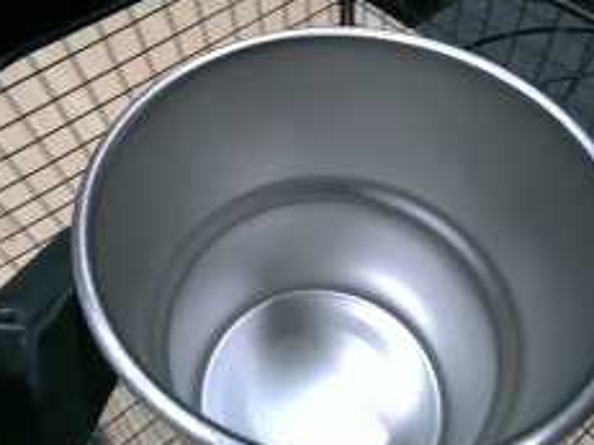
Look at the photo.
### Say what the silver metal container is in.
A dark wire basket

### The spot at (204, 366) — depth? Answer in centimeters. Just the number.
12.2

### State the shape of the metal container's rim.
The rim is round.

### How do the spot at (327, 147) and the spot at (21, 73) compare, which is closer to the camera?
spot at (327, 147)

### From where the camera stands, is the spot at (204, 9) or the empty cup at (356, 284) closer?
empty cup at (356, 284)

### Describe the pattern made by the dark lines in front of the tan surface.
The dark lines cross each other to form a grid.

